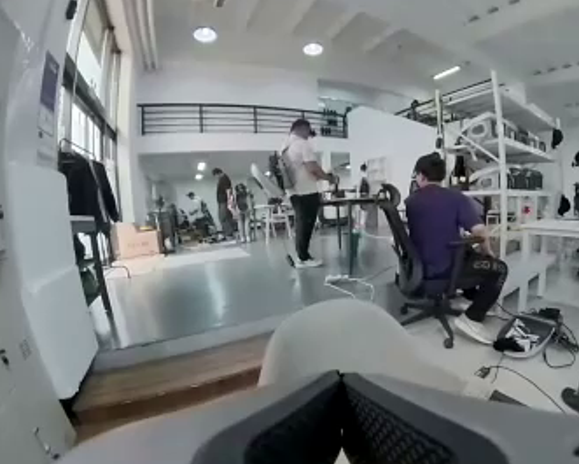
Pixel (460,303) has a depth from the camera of 179 centimetres.
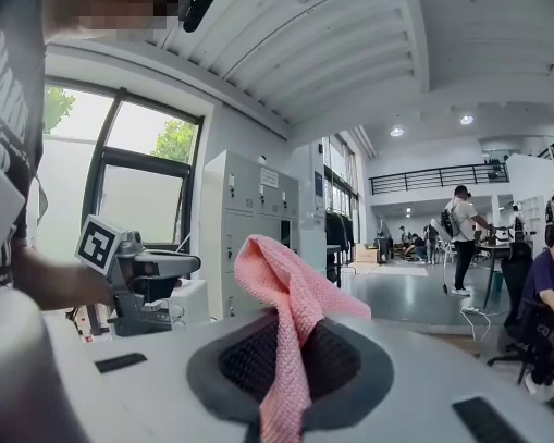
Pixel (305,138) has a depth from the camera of 220 centimetres.
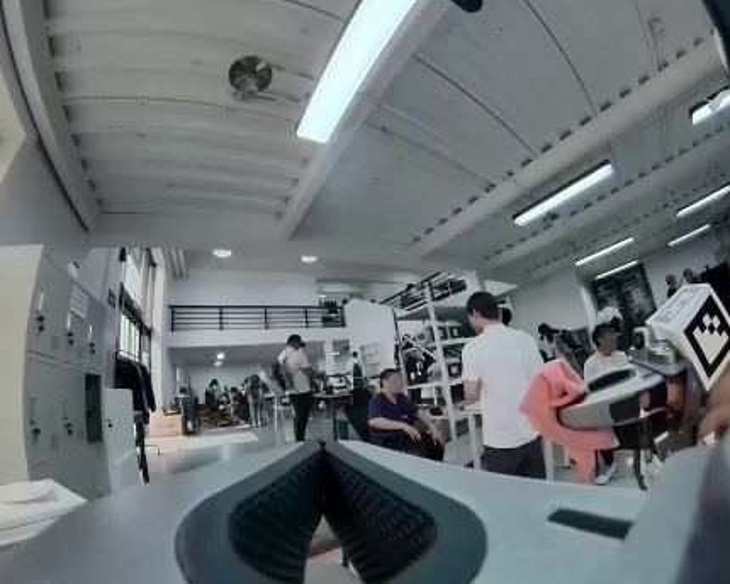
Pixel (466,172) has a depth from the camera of 241 centimetres.
